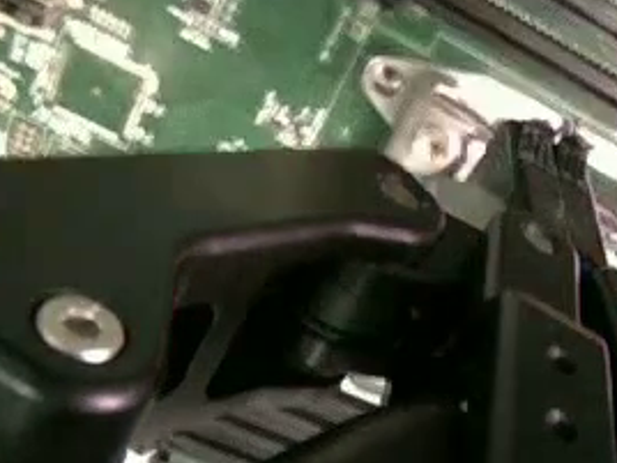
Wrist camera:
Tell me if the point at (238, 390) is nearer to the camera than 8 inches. yes
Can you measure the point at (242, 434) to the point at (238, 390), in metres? 0.116 metres
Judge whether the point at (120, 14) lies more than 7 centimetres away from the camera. yes
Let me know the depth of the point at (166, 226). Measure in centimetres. 9.3 centimetres
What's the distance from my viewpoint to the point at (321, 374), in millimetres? 114 millimetres
